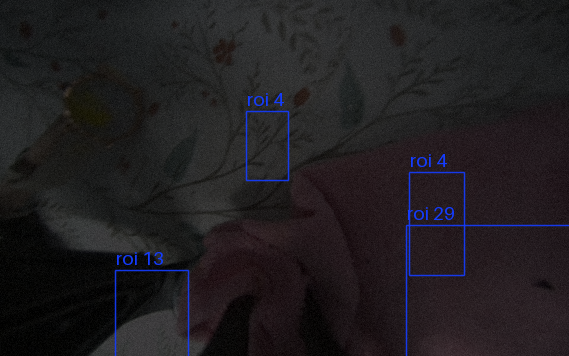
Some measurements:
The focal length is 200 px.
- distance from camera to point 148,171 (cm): 11.9
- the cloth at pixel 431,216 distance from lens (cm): 8.9
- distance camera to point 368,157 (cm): 9.3
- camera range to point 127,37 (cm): 11.7
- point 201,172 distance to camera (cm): 11.4
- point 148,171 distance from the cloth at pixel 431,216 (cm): 15.0
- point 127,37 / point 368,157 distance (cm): 14.9
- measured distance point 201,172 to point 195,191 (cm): 1.0
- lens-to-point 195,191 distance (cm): 11.5
